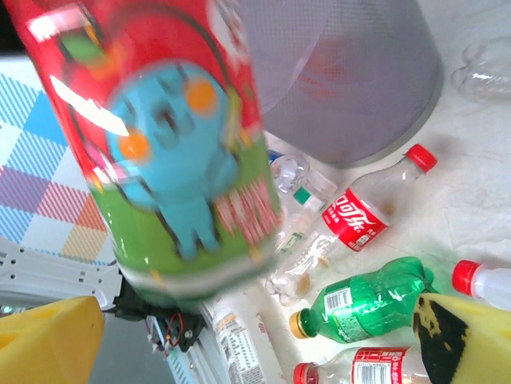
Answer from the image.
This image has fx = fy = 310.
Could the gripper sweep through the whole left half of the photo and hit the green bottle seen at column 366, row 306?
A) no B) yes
A
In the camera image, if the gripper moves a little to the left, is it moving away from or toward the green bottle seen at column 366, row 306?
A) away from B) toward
A
